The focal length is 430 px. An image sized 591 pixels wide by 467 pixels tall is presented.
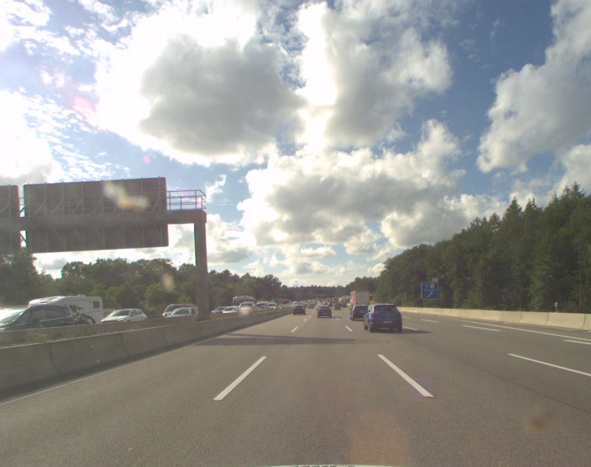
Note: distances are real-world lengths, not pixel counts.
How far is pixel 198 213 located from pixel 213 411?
811 inches

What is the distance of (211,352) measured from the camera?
14.2 m

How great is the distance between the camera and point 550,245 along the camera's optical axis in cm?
6896

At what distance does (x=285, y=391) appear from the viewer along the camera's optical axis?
286 inches

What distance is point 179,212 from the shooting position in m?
25.9

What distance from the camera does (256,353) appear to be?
13.5 m

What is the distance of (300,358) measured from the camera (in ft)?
39.3

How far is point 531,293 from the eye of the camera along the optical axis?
234 ft

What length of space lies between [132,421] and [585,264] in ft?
225

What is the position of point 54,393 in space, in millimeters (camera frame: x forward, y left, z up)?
(7770, 4455, -2941)

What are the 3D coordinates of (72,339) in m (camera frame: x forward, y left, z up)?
(10.78, 5.61, -2.66)

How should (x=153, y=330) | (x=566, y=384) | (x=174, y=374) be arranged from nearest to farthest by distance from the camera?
(x=566, y=384), (x=174, y=374), (x=153, y=330)

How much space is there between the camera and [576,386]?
6975 millimetres

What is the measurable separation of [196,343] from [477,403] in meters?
14.1

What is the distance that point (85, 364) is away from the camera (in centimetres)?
1071

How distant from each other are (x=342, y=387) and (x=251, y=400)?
1847 millimetres

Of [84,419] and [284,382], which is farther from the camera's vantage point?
[284,382]

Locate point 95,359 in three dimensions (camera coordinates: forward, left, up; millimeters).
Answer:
(11360, 5371, -3356)

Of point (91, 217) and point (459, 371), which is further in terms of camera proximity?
point (91, 217)

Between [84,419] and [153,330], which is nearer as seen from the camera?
[84,419]

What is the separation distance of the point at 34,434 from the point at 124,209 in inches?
946

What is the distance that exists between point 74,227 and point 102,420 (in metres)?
23.6

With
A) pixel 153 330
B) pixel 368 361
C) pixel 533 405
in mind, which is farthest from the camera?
pixel 153 330
